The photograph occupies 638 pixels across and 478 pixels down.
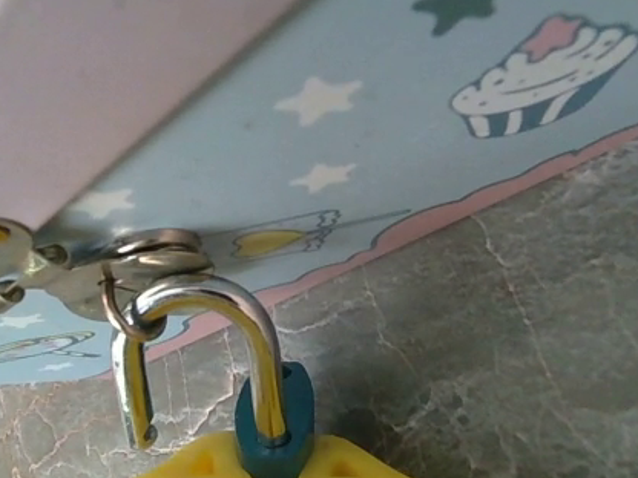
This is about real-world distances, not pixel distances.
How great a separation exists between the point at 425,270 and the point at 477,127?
34 millimetres

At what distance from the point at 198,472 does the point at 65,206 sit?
0.135ft

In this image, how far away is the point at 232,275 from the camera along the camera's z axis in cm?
9.2

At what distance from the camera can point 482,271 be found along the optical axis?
0.294 feet

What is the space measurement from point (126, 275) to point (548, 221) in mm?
57

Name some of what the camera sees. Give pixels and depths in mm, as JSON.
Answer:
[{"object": "steel shackle", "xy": [197, 304], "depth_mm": 75}, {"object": "table", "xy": [588, 392], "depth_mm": 78}, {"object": "padlock", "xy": [276, 422], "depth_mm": 81}, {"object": "hasp", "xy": [22, 261], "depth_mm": 63}, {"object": "tin", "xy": [296, 69], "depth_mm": 50}]

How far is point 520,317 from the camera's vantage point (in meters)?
0.09

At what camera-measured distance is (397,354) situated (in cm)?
9.7

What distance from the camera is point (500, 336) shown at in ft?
0.28

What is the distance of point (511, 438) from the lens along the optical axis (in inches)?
3.30

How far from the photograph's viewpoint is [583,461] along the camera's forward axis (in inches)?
3.06

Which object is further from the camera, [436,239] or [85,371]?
[85,371]

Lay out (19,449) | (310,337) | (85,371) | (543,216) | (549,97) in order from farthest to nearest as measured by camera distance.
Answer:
(19,449) → (85,371) → (310,337) → (543,216) → (549,97)

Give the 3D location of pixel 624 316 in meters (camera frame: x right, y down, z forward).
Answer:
(0.038, 0.010, 0.077)

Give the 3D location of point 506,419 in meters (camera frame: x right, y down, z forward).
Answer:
(0.026, 0.025, 0.085)

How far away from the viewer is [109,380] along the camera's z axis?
151 millimetres

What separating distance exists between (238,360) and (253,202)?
0.06 metres

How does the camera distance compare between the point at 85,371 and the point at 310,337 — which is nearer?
the point at 310,337
